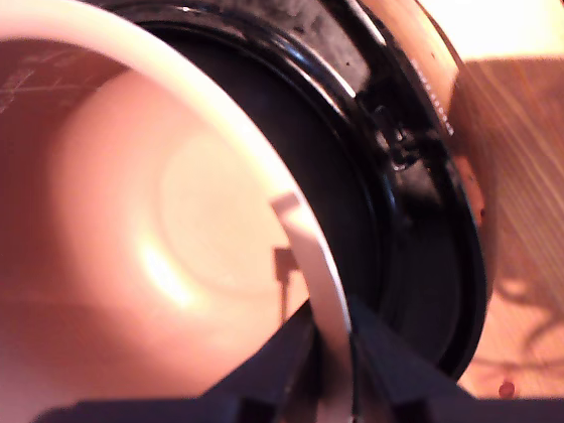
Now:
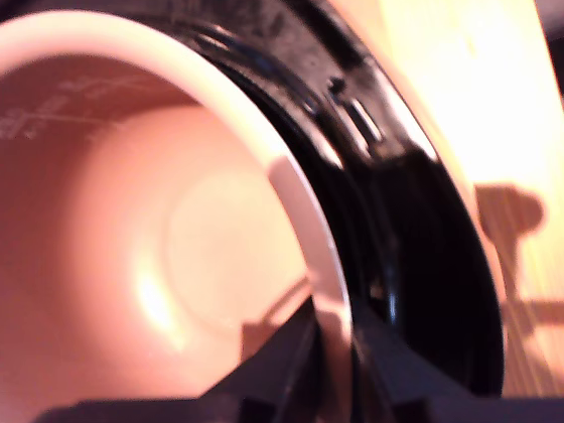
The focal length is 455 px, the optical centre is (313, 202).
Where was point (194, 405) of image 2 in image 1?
on the gripper
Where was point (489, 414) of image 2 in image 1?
on the gripper
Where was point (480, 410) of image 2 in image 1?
on the gripper
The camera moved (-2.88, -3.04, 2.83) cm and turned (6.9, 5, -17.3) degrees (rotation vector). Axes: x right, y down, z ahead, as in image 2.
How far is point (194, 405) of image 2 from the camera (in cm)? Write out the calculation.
Match in image 1: it moves with the camera, so can't triangulate
Estimated depth ≈ 5.8 cm
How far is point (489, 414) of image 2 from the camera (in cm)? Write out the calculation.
Match in image 1: it moves with the camera, so can't triangulate
Estimated depth ≈ 5.5 cm
